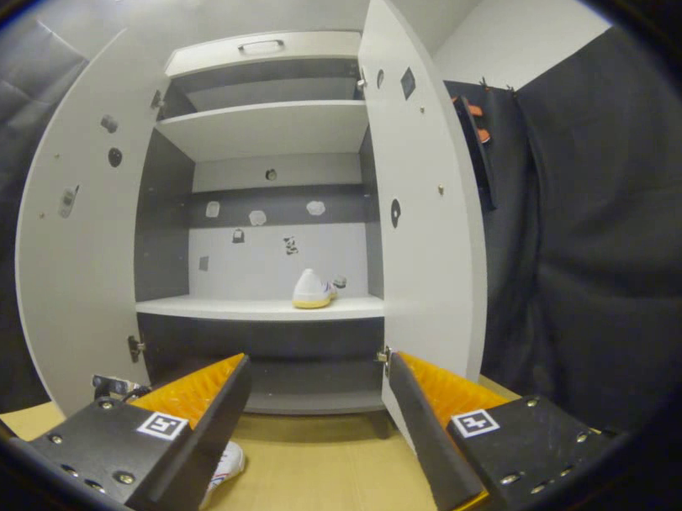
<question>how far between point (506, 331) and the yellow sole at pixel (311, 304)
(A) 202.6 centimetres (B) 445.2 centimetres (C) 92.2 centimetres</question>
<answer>C</answer>
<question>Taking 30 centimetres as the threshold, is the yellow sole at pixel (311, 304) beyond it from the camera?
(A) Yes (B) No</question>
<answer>A</answer>
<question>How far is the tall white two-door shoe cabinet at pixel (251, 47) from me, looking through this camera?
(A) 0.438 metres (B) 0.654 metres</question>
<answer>A</answer>
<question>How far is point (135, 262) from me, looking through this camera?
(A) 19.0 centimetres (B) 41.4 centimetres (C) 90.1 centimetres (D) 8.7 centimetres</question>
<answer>B</answer>
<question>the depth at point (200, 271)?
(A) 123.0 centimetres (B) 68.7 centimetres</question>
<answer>B</answer>
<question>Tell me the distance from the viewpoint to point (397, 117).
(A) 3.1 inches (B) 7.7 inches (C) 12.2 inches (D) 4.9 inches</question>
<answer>C</answer>
